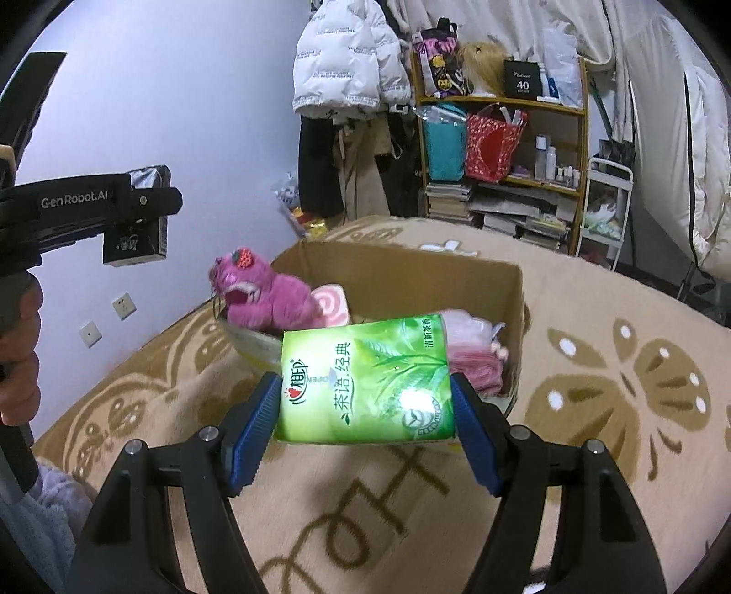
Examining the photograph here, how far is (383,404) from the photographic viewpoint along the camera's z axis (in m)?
0.10

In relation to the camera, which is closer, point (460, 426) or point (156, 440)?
point (460, 426)

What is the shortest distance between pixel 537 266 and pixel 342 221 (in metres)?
0.97

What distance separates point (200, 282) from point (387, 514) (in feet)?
3.97

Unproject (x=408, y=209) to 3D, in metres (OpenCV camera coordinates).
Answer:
(0.201, -0.432, 1.245)

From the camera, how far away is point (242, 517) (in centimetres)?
17.6

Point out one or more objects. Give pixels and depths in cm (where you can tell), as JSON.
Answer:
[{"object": "patterned rug", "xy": [616, 389]}, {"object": "open cardboard box", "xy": [511, 311]}, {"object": "pink plush toy", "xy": [270, 297], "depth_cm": 22.4}]

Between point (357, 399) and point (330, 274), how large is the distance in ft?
0.80

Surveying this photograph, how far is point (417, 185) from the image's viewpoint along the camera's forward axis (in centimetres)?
118.9

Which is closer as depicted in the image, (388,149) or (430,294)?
(430,294)

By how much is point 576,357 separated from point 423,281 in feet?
0.69

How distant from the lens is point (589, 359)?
25.1cm

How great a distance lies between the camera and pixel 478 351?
0.16 meters

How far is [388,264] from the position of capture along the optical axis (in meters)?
0.29

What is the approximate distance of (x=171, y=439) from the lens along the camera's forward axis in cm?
23.4

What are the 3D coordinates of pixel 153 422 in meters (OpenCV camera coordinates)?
(-0.260, 0.147, 0.250)

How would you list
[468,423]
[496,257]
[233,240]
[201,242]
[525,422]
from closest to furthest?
[468,423] → [525,422] → [496,257] → [201,242] → [233,240]

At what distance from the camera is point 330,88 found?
714 millimetres
